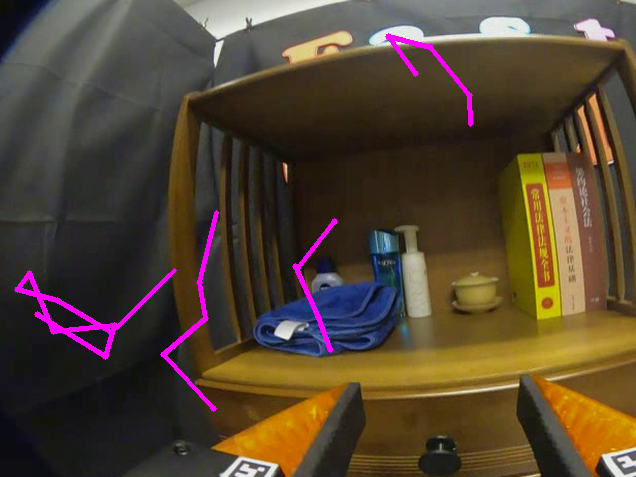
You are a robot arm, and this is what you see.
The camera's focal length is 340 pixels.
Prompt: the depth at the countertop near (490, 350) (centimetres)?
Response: 36.7 cm.

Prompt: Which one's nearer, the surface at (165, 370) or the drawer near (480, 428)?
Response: The drawer near (480, 428).

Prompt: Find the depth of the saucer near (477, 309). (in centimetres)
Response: 59.6 cm.

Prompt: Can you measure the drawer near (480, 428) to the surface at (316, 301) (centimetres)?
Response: 32.4 cm.

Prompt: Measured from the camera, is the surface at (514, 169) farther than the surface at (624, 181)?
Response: Yes.

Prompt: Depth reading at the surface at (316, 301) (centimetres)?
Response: 53.0 cm.

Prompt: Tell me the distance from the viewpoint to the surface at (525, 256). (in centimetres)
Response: 50.7 cm.

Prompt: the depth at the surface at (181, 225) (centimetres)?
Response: 44.7 cm.

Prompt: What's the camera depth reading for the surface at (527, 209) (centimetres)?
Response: 47.3 cm.

